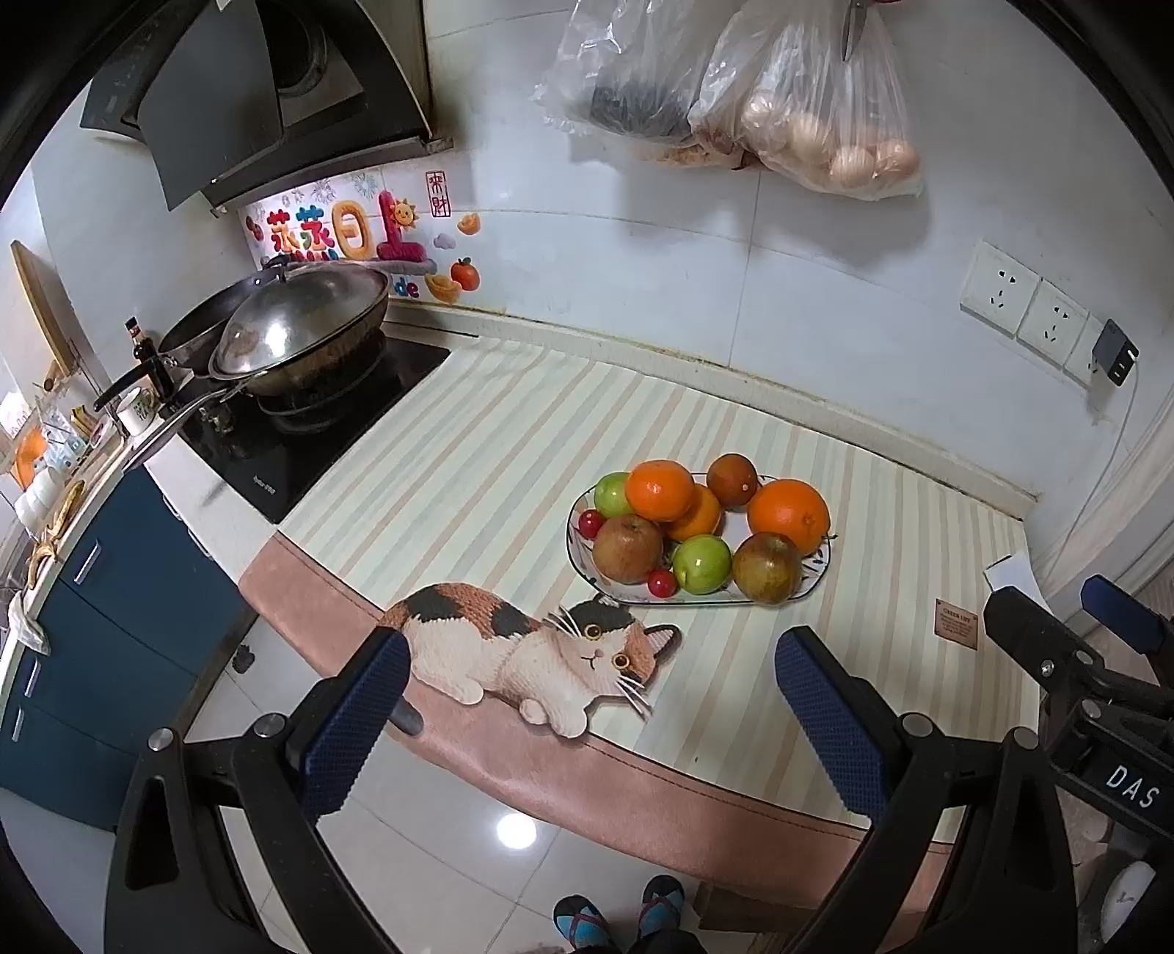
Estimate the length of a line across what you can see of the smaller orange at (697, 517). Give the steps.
True size ~ 5.8 cm
Edges: (680, 541), (714, 495)
Size in pixels = sqrt((714 - 680)**2 + (541 - 495)**2) = 57 px
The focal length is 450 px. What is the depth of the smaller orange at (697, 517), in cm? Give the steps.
Distance from the camera = focal length * true size / size in pixels = 450 * 5.8 / 57 = 45.8 cm
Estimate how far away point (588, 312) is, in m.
0.634
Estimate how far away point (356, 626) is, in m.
0.413
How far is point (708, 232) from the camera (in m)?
0.462
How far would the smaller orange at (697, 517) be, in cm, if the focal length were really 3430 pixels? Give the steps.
Distance from the camera = focal length * true size / size in pixels = 3430 * 5.8 / 57 = 349.0 cm
